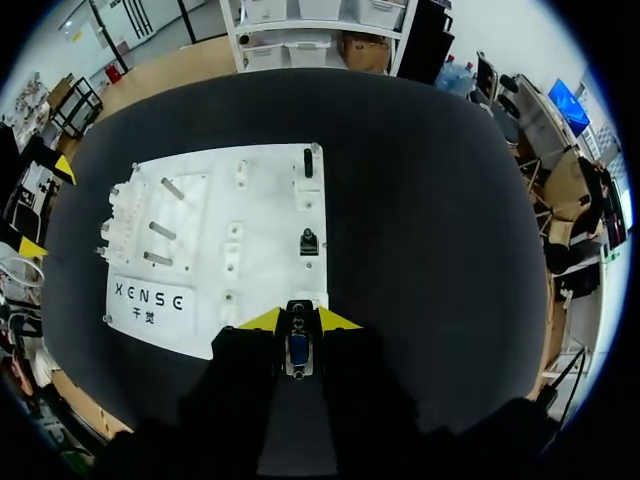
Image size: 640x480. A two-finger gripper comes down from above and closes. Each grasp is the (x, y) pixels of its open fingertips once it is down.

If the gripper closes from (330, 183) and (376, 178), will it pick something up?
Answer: No

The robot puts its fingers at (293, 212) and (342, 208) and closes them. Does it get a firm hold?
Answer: No

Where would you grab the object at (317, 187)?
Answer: [[291, 180], [335, 171]]

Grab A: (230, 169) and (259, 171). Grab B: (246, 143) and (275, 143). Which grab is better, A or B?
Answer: A

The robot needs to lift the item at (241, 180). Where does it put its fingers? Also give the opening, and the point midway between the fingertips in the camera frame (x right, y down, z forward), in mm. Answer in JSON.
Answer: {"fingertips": [[229, 170], [259, 170]], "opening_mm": 37, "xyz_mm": [-75, -74, 231]}

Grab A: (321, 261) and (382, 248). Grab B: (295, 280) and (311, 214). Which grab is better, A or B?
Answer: B

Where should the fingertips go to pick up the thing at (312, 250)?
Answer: [[289, 246], [329, 247]]

